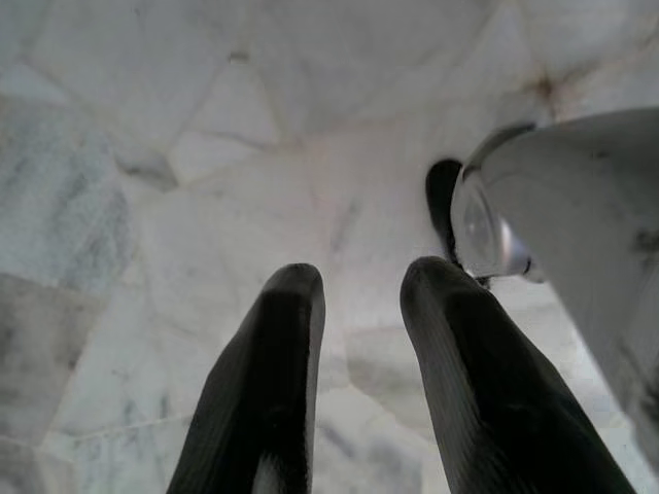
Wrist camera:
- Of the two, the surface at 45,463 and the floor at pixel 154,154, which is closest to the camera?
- That's the floor at pixel 154,154.
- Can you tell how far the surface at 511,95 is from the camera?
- The surface at 511,95 sits about 61.4 centimeters away.
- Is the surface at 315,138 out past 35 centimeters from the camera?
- yes
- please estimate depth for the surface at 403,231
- Roughly 65.5 centimeters from the viewpoint.
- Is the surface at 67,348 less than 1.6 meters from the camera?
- yes
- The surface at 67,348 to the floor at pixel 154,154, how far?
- Somewhere around 42.0 centimeters.
